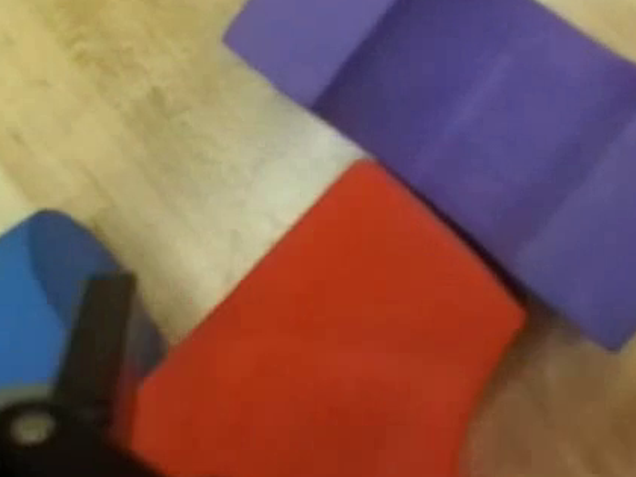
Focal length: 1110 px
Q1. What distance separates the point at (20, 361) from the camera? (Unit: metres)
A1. approx. 0.182 metres

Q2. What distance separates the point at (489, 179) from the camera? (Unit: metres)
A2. approx. 0.183 metres

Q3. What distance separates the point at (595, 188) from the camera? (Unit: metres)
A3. approx. 0.162 metres

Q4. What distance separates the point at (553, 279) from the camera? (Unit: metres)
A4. approx. 0.164 metres

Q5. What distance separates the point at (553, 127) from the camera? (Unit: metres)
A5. approx. 0.180 metres

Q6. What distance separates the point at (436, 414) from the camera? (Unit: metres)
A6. approx. 0.170 metres

